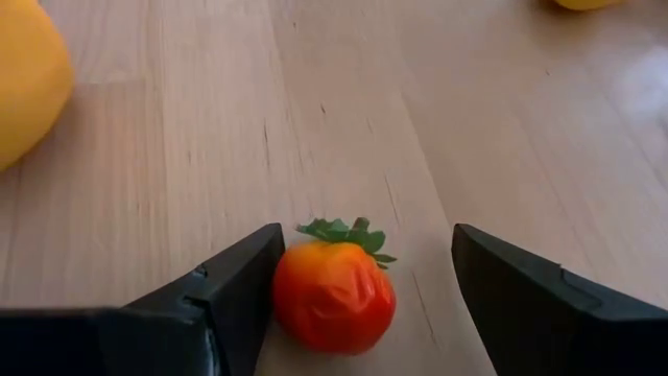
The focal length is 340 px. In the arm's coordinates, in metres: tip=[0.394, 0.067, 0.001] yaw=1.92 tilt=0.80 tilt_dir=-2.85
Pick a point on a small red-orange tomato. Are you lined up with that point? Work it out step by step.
Small red-orange tomato: pixel (334, 296)
Going straight down, the gripper lands at: (366, 245)
Error right in the image: about -0.011 m
Error up in the image: about -0.018 m
Image right, in the arm's axes = (cos(yaw), sin(yaw)) = (cos(1.92), sin(1.92)) = (-0.342, 0.940)
Image up, in the arm's axes = (-sin(yaw), cos(yaw)) = (-0.940, -0.342)
Move = error right * image right + error up * image up = -0.011 * (-0.342, 0.940) + (-0.018) * (-0.940, -0.342) = (0.021, -0.004) m
Target = tip + move = (0.394, 0.067) + (0.021, -0.004) = (0.415, 0.063) m
Distance to move = sqrt(0.021^2 + (-0.004)^2) = 0.021 m
Lined up (within 0.02 m)? 0.021 >= 0.02, so no
